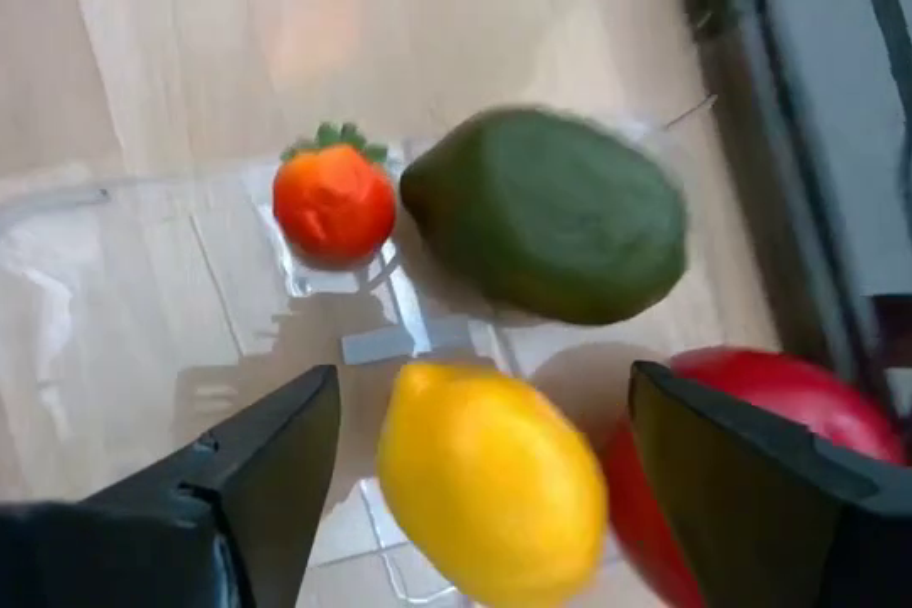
how far do the fingers have to go forward to get to the avocado
Report lengths in millimeters.
Answer: The avocado is 34 millimetres ahead.
Robot, how far are your fingertips from the lemon (millimeters)?
Answer: 17 millimetres in a straight line.
Tell me the sideways offset of the tomato relative to the end effector. Report lengths in millimeters.
Answer: Should be 72 millimetres to the right.
Is the avocado leftwards compared to the claw? Yes or no?
Answer: No.
Gripper vs the avocado in the camera picture: move up or move down to point straight at it?
Answer: Needs to go up.
